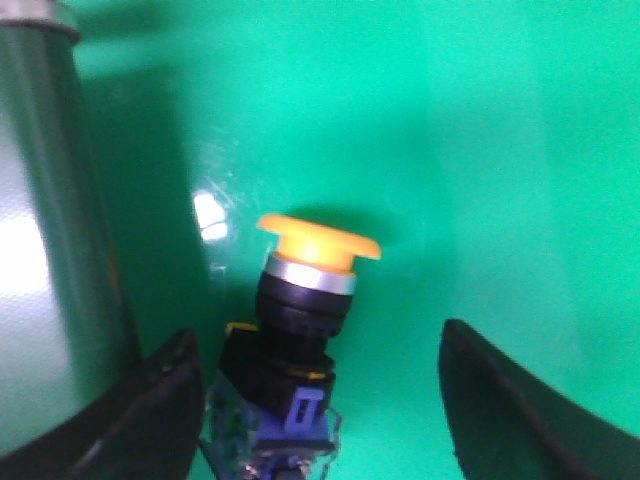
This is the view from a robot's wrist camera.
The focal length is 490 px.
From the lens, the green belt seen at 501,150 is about 7.0 inches away.
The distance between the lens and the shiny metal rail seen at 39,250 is 3.9 inches.
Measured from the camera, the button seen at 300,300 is 5.4 inches away.
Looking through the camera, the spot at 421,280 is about 7.0 inches away.
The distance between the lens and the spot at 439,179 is 6.9 inches.
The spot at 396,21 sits 6.7 inches from the camera.
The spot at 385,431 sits 7.1 inches from the camera.
